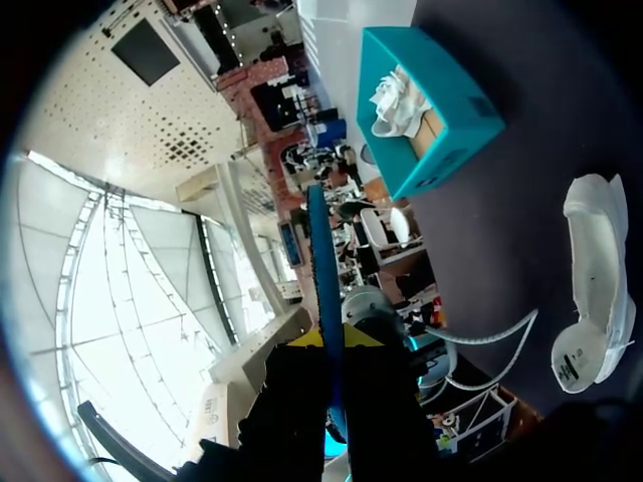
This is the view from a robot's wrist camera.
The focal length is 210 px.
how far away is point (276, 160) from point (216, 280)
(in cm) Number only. 467.9
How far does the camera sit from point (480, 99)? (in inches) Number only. 8.7
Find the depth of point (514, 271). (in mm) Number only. 324
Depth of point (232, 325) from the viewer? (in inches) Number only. 254.6
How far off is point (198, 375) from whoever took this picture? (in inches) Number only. 165.9
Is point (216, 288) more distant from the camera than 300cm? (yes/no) Yes
